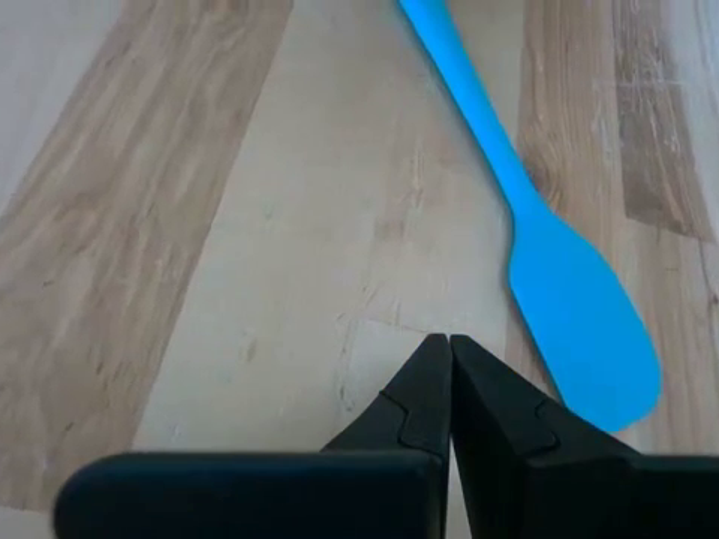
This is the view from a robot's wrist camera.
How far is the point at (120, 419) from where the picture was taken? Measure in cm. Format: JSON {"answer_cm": 11.5}
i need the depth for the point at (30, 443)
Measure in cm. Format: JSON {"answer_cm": 11.0}
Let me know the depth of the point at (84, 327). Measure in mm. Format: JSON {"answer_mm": 121}
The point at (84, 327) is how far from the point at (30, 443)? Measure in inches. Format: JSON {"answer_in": 1.0}
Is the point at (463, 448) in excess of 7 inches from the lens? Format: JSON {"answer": false}
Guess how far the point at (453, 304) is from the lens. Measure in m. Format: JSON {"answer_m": 0.141}
